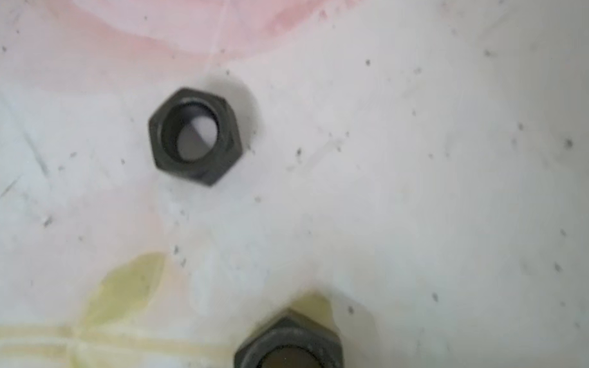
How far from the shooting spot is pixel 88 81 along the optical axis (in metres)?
0.124

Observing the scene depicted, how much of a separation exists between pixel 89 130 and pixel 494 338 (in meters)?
0.117

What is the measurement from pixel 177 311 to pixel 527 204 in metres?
0.091

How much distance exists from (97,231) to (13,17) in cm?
7.0

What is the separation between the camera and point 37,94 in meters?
0.124

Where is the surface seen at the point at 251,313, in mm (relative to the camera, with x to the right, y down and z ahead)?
(-11, 30, 109)

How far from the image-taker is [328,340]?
0.097 metres

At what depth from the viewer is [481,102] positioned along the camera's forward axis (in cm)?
11.3

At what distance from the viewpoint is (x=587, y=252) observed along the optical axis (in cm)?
10.5

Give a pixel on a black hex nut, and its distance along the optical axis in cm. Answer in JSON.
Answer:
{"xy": [293, 333], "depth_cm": 9.8}

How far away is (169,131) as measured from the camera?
11.1 centimetres

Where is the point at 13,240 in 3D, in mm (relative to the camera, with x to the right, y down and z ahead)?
(-77, 14, 117)

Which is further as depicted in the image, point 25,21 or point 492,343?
point 25,21

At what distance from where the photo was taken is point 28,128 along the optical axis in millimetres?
123

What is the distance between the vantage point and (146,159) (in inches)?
4.64

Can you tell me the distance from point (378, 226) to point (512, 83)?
5.0 centimetres
